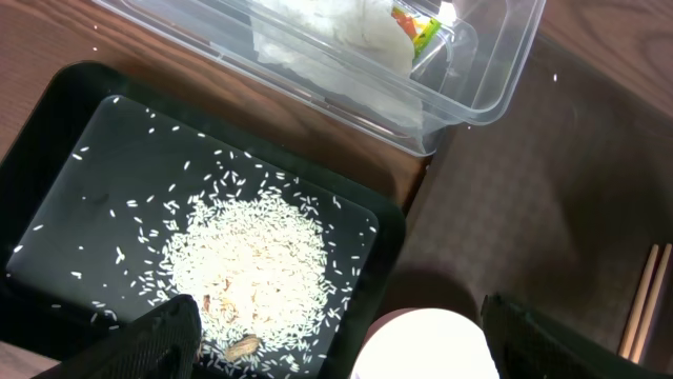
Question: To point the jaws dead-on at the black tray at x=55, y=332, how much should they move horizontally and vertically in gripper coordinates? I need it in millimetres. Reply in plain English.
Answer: You'd move 203 mm left and 126 mm down.

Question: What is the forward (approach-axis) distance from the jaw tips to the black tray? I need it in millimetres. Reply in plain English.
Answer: 102 mm forward.

